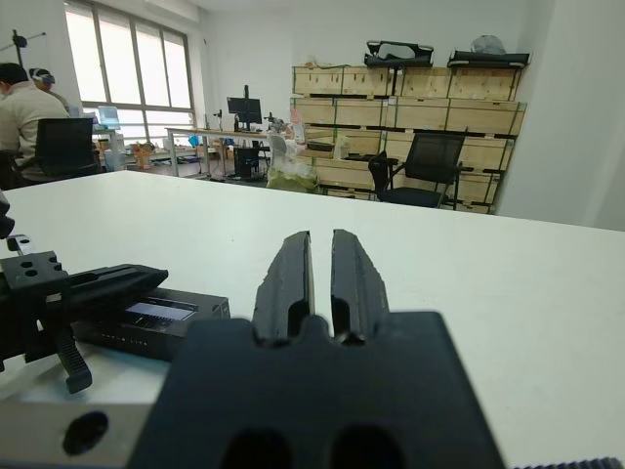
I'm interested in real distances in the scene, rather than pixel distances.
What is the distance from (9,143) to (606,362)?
9.635 ft

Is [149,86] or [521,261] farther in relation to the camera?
[149,86]

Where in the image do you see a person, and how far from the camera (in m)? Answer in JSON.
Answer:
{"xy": [24, 103], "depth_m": 1.855}

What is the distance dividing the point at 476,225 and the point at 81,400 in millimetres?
621

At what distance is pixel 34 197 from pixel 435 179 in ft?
7.756

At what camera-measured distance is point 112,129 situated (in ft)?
11.640

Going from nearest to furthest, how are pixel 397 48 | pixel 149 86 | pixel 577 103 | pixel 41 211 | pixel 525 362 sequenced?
pixel 525 362, pixel 41 211, pixel 577 103, pixel 397 48, pixel 149 86

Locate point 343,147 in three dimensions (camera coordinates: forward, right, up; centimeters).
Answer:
(305.3, 21.5, 109.4)

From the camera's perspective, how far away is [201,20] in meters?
4.588

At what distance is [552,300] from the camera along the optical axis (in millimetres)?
324

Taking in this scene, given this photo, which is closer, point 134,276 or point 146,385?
point 146,385

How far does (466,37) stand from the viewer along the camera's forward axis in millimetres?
2749

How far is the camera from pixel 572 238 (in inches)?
20.95

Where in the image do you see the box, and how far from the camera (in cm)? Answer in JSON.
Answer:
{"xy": [156, 321], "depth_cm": 21.3}

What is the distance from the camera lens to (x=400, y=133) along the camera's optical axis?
262.8cm

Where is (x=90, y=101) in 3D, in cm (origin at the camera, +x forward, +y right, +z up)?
(381.2, -311.4, 200.5)

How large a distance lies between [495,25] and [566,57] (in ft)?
3.416

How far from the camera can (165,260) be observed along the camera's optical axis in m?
0.366

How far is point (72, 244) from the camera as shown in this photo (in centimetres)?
39.7
